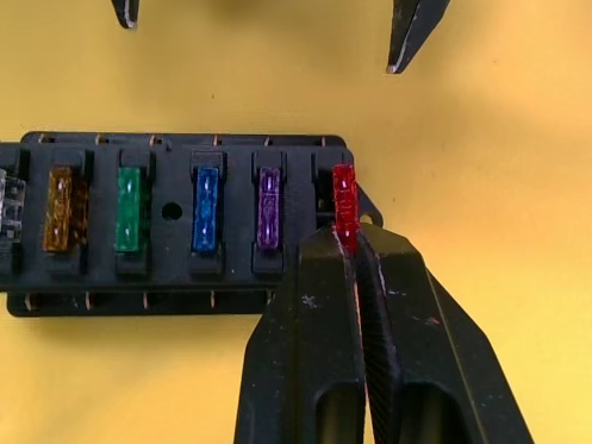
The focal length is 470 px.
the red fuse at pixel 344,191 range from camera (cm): 11
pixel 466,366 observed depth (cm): 6
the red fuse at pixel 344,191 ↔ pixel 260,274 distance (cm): 3
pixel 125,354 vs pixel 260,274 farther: pixel 125,354
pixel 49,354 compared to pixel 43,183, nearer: pixel 43,183
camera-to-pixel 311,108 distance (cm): 15
